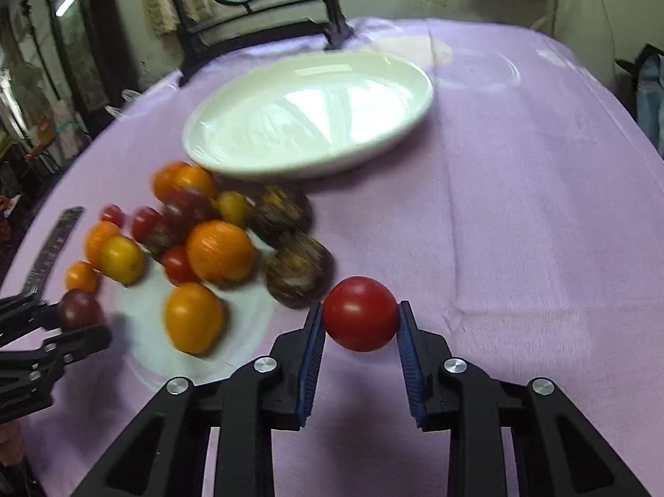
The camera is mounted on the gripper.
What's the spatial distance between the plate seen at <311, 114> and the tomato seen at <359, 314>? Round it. approx. 25 cm
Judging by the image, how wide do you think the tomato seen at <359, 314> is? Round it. approx. 3 cm
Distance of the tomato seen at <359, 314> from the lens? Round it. approx. 10 cm
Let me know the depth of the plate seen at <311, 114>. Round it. approx. 29 cm
